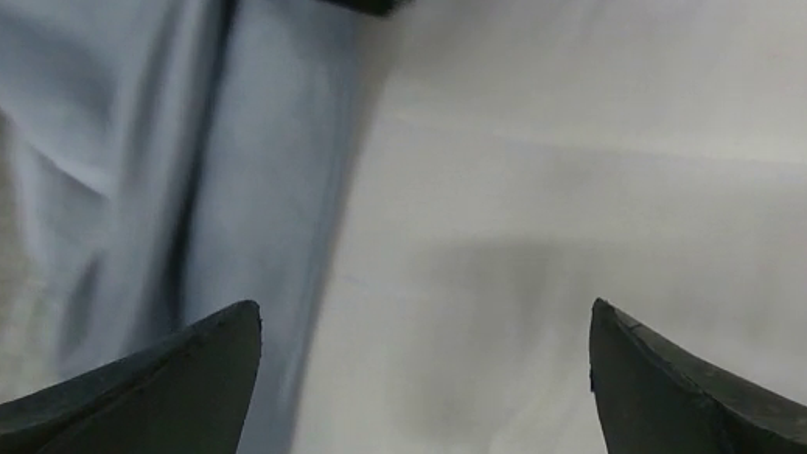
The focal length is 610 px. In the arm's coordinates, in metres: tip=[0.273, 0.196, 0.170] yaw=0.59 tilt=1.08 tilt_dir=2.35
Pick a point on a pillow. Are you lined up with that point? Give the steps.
Pillow: pixel (633, 168)
Spot straight below the gripper: (491, 327)
Gap right in the picture ≈ 0.048 m
Gap up in the picture ≈ 0.053 m
Picture right, in the arm's axes = (cos(yaw), sin(yaw)) = (cos(0.59), sin(0.59)) = (0.831, 0.556)
Picture up, in the arm's axes = (-sin(yaw), cos(yaw)) = (-0.556, 0.831)
Move = gap right × picture right + gap up × picture up = 0.048 × (0.831, 0.556) + 0.053 × (-0.556, 0.831) = (0.010, 0.071) m
Goal = tip + move = (0.273, 0.196) + (0.010, 0.071) = (0.283, 0.267) m
Length of the move = √(0.010² + 0.071²) = 0.072 m
Lined up (within 0.02 m)? 0.072 ≥ 0.02, so no
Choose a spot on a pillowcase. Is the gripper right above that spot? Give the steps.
Pillowcase: pixel (151, 153)
Spot straight below the gripper: (491, 327)
Gap right in the picture ≈ -0.144 m
Gap up in the picture ≈ 0.074 m
Picture right, in the arm's axes = (cos(yaw), sin(yaw)) = (cos(0.59), sin(0.59)) = (0.831, 0.556)
Picture up, in the arm's axes = (-sin(yaw), cos(yaw)) = (-0.556, 0.831)
Move = gap right × picture right + gap up × picture up = -0.144 × (0.831, 0.556) + 0.074 × (-0.556, 0.831) = (-0.161, -0.019) m
Goal = tip + move = (0.273, 0.196) + (-0.161, -0.019) = (0.112, 0.177) m
Length of the move = √((-0.161)² + (-0.019)²) = 0.162 m
Lined up (within 0.02 m)? 0.162 ≥ 0.02, so no
